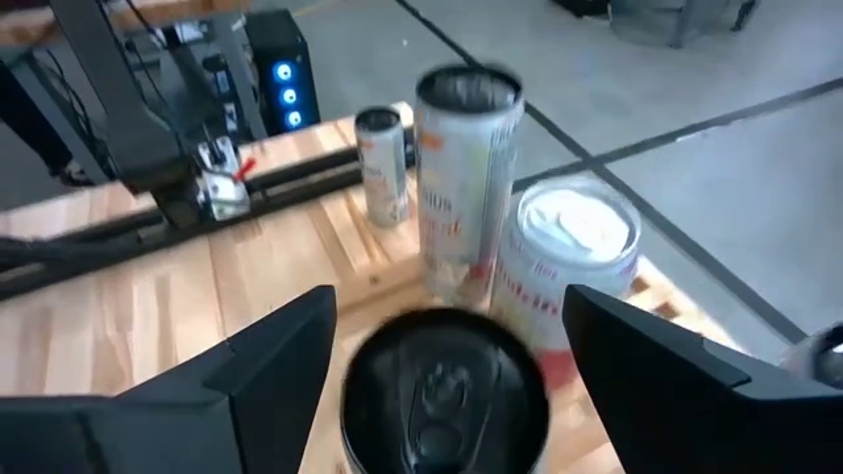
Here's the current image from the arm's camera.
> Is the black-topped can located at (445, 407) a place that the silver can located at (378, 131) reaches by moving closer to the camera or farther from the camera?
closer
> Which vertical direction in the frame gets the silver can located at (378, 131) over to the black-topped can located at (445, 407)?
down
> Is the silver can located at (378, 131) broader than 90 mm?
no
